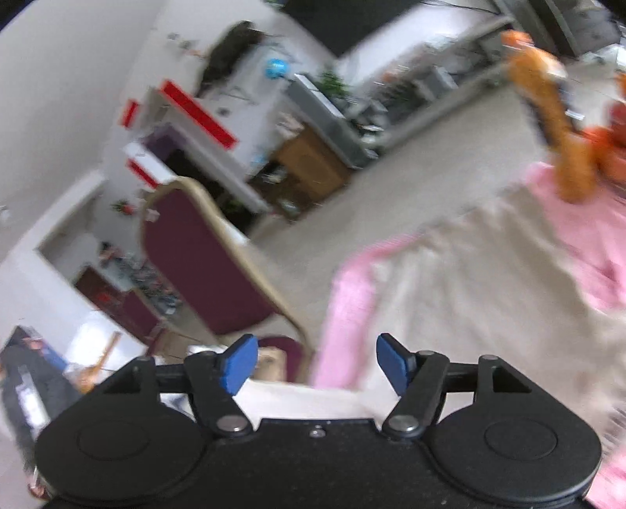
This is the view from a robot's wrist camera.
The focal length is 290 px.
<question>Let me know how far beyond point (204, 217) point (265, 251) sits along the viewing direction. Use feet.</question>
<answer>7.7 feet</answer>
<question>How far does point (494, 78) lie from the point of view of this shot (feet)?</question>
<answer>5.1 feet</answer>
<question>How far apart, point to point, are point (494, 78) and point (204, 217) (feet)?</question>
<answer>7.6 feet</answer>
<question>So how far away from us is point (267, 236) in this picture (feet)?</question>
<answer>10.8 feet</answer>
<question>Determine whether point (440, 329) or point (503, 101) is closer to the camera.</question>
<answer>Point (440, 329)</answer>
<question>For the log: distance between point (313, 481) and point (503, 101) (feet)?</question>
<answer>7.4 feet</answer>
